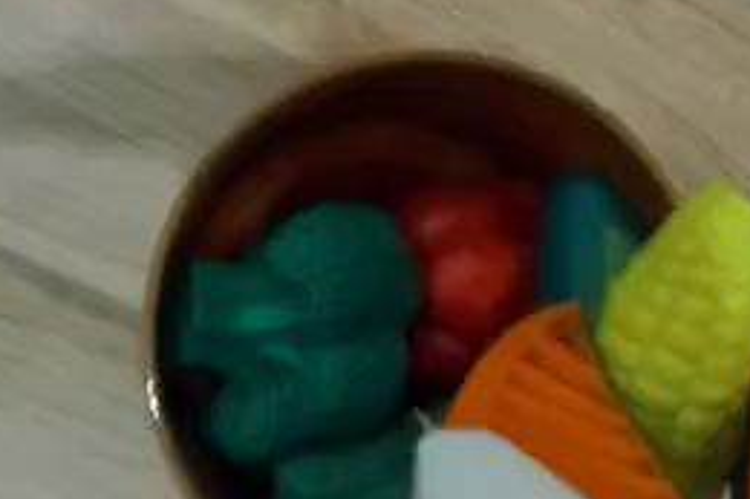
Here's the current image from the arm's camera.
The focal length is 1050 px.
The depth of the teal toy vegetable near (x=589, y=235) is 26.4 cm.
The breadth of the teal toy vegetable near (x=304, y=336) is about 5.2 cm.
